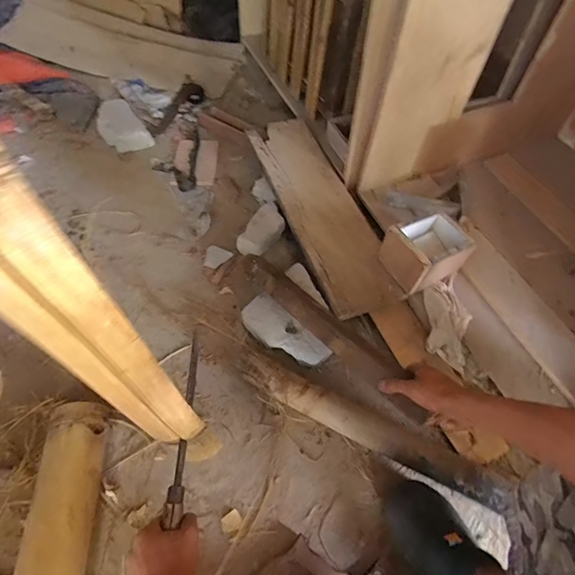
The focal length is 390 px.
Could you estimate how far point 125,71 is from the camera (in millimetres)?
1457

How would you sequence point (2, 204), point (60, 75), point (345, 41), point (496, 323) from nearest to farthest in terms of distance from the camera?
point (2, 204) → point (496, 323) → point (345, 41) → point (60, 75)

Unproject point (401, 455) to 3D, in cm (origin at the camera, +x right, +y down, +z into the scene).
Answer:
(20.6, 30.3, 72.0)

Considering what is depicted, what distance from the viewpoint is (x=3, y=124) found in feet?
4.18

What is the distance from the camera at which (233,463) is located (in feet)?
2.51

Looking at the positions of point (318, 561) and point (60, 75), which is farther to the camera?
point (60, 75)

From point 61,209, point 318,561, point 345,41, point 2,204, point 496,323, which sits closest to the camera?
point 2,204

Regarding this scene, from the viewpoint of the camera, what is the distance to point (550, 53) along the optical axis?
986mm

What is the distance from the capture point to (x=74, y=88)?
1.38m

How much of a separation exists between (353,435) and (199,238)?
2.030 ft

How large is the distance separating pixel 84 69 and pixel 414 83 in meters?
1.24

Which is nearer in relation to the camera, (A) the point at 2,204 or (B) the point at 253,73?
(A) the point at 2,204

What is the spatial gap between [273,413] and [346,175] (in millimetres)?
634

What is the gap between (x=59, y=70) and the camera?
141.6 cm

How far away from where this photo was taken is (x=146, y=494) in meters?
0.72

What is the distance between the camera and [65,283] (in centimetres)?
27.4

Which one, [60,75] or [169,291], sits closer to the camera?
[169,291]

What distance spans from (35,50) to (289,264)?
1278mm

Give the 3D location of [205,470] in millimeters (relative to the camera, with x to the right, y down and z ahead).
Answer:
(-151, 339, 744)

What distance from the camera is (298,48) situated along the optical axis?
115.9cm

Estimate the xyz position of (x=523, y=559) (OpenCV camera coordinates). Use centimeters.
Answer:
(31.9, 36.7, 54.1)

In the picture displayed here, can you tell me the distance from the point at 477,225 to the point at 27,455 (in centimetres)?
110.1

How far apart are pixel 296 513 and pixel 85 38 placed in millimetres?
1675
